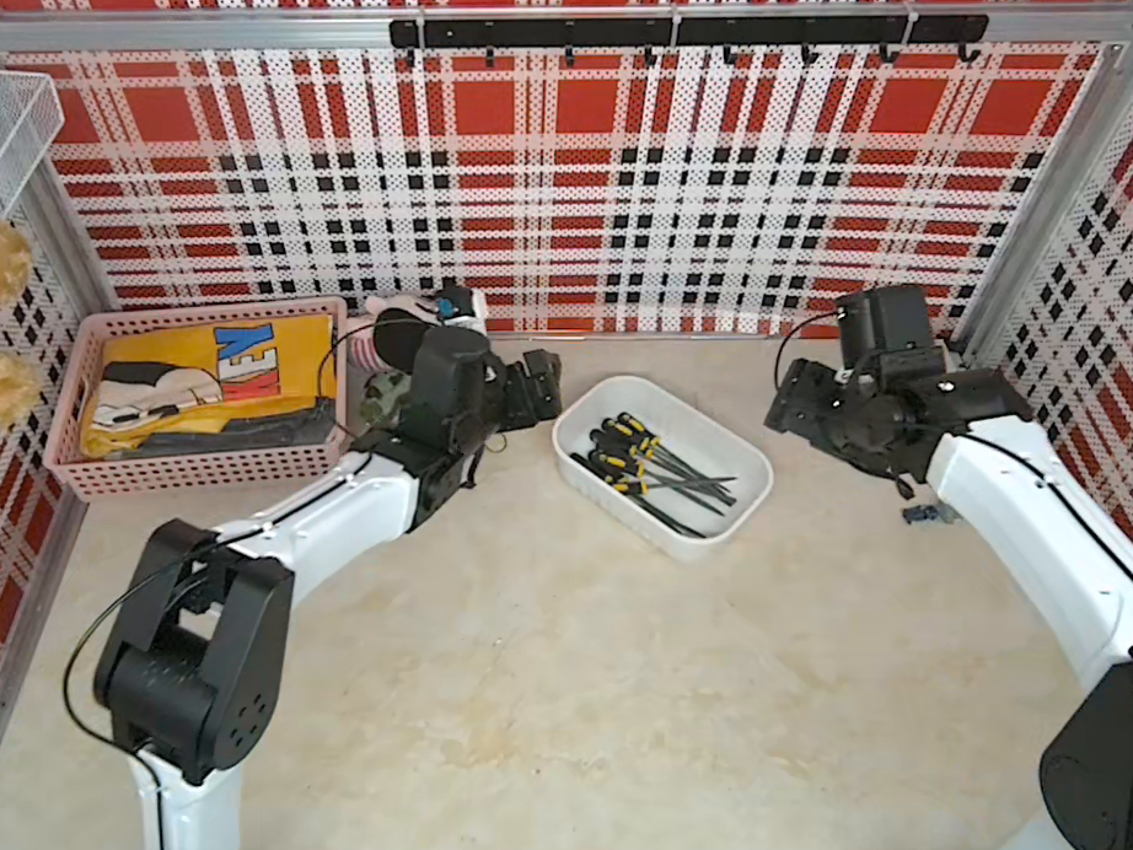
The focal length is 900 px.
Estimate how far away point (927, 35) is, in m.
0.905
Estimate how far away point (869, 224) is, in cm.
115.0
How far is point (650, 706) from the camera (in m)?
0.911
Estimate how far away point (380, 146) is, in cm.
105.5
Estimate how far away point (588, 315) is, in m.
1.280
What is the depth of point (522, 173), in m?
1.089
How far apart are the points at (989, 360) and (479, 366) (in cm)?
85.6
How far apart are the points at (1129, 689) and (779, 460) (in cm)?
68.7
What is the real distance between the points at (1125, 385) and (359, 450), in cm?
84.5
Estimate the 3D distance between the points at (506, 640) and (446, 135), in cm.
57.7
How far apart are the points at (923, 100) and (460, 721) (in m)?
0.845
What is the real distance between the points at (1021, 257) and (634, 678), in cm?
72.8
